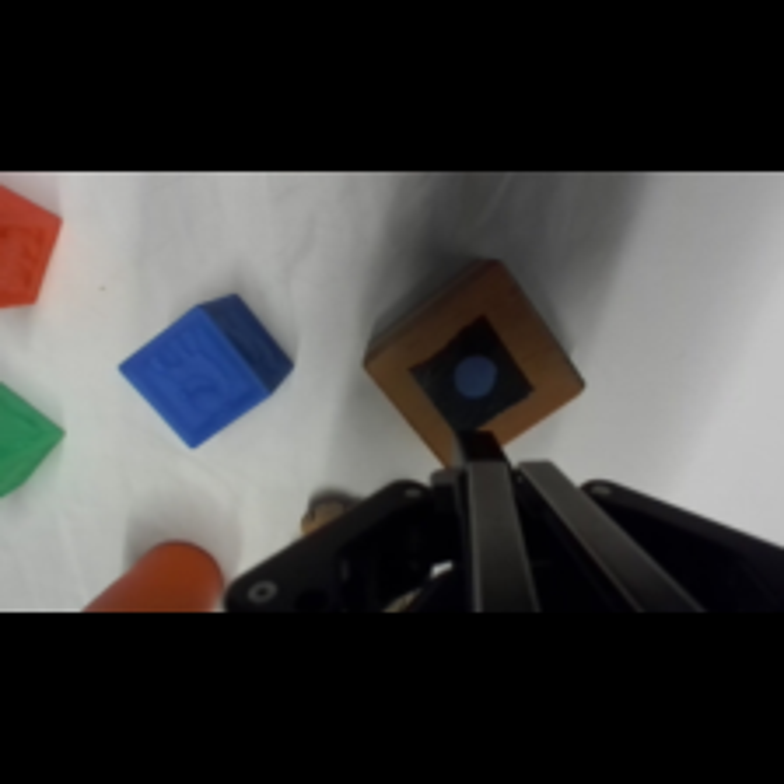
If the image is given a quarter turn clockwise, would the orange cup end up above or below the green cube near [29, 435]? below
Going straight to the orange cup from the green cube near [29, 435], does the wrist move toward the image's left or right side? right
If you scatter-plot the objects' pixel coordinates on matplotlib's default y-up axes without inverting them, which of the green cube near [29, 435] or the orange cup is plotted higher? the orange cup
